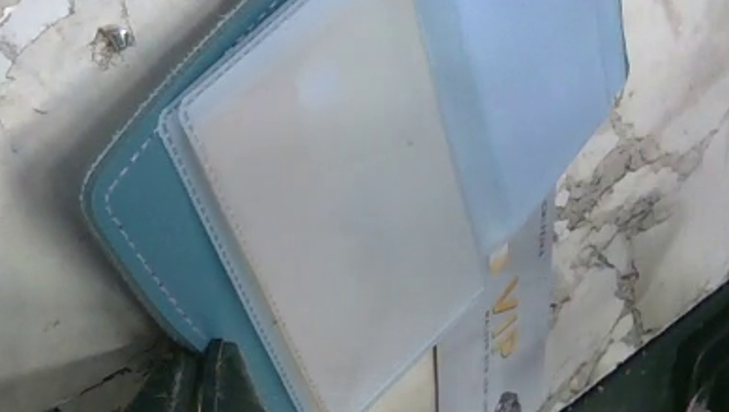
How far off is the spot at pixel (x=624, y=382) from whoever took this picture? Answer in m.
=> 0.339 m.
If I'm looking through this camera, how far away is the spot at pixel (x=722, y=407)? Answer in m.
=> 0.423 m.
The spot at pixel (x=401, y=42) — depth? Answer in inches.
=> 6.3 in.
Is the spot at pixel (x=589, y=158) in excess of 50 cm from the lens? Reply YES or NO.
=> NO.
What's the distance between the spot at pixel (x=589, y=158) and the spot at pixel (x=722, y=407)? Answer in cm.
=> 22.8 cm.
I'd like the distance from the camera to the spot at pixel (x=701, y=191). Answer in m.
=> 0.345 m.
